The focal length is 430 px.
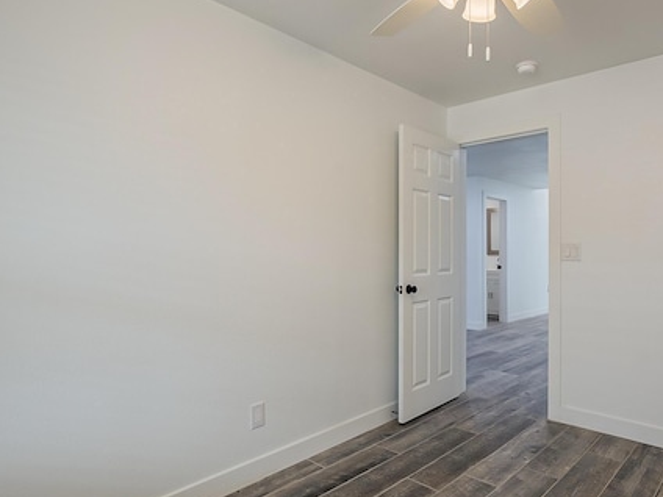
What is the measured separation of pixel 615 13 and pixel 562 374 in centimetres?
220

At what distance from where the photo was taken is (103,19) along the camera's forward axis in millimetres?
1916

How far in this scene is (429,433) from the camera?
8.96 feet

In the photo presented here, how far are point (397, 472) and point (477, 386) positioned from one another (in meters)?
1.68

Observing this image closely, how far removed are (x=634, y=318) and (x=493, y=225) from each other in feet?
20.6

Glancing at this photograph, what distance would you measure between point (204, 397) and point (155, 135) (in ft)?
4.01

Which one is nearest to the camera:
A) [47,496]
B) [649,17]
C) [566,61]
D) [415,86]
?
[47,496]

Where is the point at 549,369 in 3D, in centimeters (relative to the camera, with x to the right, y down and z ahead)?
(158, 87, 287)

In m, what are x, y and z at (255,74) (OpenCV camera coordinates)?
(-0.37, -0.90, 2.38)

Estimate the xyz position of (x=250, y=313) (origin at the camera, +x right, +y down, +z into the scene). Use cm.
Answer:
(-40, 35, 230)

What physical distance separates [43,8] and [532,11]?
177 cm

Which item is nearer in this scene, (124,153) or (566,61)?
(124,153)

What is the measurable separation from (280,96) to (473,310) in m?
4.99

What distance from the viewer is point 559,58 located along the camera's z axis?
8.47ft

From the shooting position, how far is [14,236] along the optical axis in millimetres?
1690

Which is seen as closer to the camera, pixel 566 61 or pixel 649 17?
pixel 649 17

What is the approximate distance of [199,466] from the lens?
2076 mm

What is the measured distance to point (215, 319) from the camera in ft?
7.10

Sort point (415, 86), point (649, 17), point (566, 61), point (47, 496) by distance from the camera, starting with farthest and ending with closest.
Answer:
1. point (415, 86)
2. point (566, 61)
3. point (649, 17)
4. point (47, 496)

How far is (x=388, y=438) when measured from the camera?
2696 millimetres

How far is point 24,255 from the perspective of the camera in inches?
67.1

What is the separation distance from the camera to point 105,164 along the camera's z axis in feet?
6.21

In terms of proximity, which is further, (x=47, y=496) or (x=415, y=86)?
(x=415, y=86)
